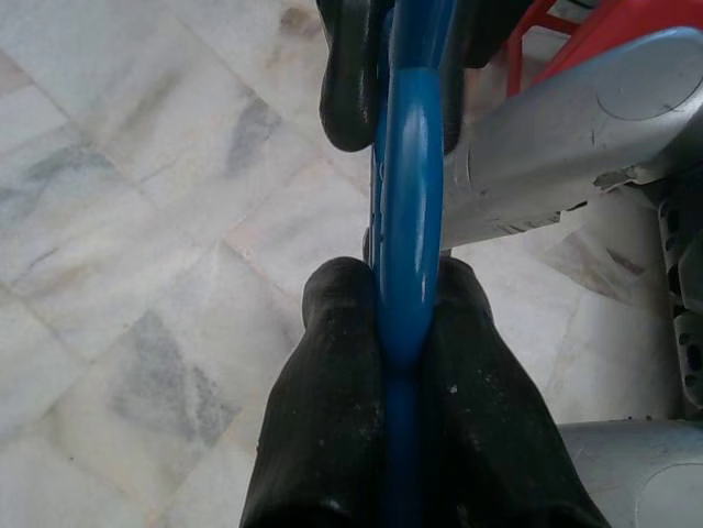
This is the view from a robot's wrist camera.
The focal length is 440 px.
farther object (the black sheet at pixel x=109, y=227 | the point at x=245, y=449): no black sheet in view
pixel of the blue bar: x=408, y=199
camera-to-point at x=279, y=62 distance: 960 mm
